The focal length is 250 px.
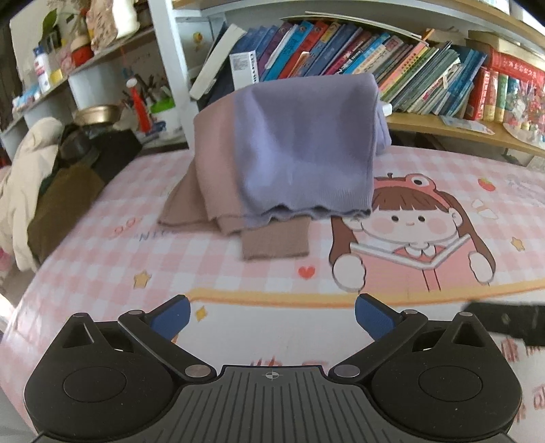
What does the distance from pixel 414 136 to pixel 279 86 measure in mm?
486

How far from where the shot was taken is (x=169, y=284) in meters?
0.256

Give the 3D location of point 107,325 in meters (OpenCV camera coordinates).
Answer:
(-0.065, 0.035, 0.079)

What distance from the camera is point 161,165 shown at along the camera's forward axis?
1.571 ft

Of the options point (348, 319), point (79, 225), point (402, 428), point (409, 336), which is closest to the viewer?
point (402, 428)

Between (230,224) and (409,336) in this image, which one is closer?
(409,336)

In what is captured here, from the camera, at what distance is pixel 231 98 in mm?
311

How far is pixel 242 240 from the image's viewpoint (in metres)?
0.280

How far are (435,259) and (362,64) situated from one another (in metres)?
0.397

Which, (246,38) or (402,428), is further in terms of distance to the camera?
(246,38)

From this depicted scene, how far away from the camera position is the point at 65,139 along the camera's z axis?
423 mm

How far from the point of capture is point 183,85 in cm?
40.8

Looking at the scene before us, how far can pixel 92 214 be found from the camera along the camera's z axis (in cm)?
39.1

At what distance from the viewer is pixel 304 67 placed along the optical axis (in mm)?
427

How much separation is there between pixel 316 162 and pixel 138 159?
0.439 meters

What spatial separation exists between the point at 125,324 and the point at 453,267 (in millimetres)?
283

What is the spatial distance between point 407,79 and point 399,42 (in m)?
0.084

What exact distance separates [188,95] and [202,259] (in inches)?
13.44

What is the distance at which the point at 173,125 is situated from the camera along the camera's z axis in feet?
1.770

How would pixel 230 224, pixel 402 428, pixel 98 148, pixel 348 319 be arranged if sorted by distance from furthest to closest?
1. pixel 98 148
2. pixel 230 224
3. pixel 348 319
4. pixel 402 428

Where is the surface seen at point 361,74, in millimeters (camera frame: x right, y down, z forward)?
(103, -188, 243)

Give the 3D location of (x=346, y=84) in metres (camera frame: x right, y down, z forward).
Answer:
(0.084, -0.174, 0.249)

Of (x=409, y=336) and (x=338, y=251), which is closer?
(x=409, y=336)
